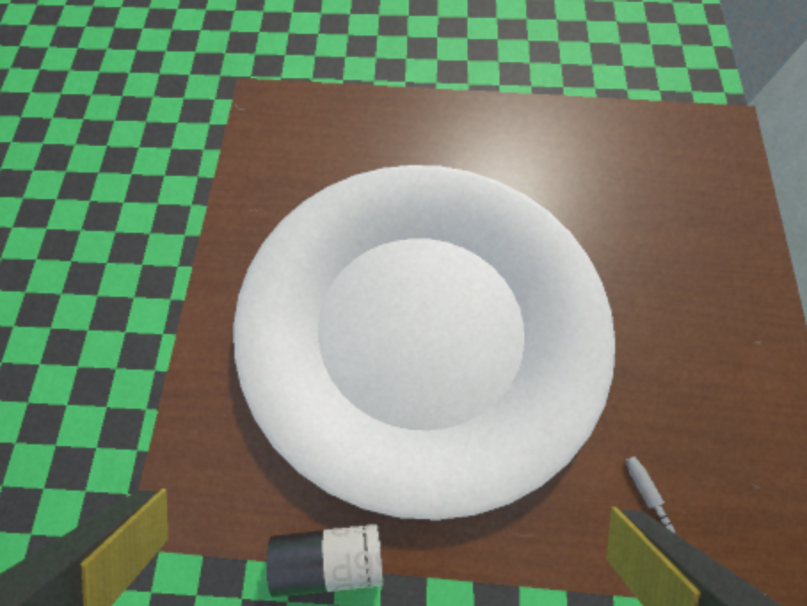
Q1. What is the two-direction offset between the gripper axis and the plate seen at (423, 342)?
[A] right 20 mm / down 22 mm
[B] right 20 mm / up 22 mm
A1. B

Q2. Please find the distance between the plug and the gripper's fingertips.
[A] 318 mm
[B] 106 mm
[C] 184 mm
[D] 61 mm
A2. C

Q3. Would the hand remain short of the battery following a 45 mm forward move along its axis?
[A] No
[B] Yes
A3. B

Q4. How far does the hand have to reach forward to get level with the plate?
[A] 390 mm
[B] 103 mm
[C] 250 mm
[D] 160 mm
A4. D

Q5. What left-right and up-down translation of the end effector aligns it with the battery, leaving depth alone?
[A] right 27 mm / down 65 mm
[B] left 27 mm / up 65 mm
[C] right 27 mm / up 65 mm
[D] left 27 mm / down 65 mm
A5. D

